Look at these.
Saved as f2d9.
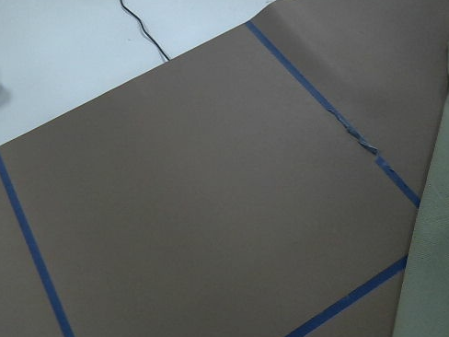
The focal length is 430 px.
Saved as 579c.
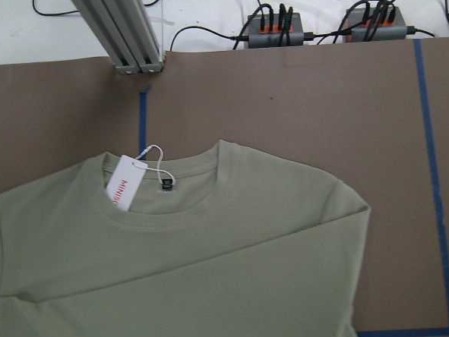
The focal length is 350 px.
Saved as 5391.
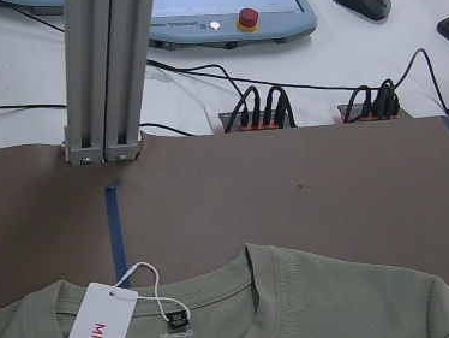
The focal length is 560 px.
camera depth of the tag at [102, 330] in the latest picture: 42 centimetres
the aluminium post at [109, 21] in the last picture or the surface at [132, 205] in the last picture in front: the aluminium post at [109, 21] in the last picture
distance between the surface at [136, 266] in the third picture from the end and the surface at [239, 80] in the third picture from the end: 29 centimetres
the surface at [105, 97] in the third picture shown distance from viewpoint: 47 centimetres
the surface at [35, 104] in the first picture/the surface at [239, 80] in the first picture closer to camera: the surface at [239, 80] in the first picture
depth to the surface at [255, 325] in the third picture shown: 45 centimetres
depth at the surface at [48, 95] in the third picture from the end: 73 centimetres
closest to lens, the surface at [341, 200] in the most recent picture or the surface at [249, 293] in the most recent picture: the surface at [249, 293] in the most recent picture
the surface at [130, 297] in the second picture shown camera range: 46 centimetres
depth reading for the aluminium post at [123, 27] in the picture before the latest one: 40 centimetres
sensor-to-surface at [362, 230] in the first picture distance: 48 centimetres
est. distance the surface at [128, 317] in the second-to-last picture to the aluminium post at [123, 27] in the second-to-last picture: 36 centimetres
